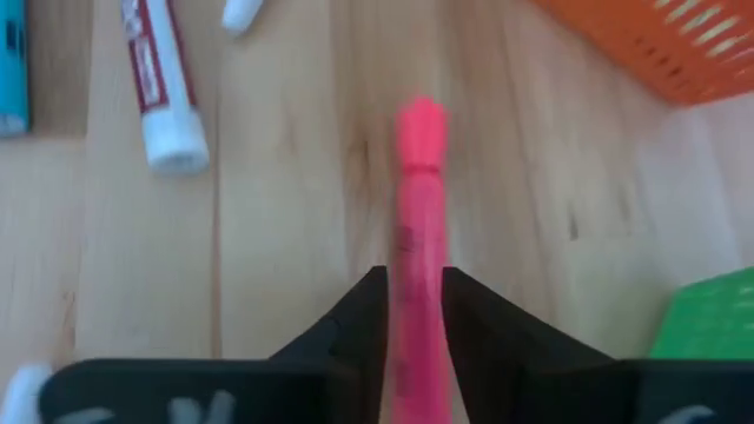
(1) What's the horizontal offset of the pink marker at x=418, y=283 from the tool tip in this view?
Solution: right: 0.3 centimeters
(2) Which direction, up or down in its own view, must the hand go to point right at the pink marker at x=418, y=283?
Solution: down
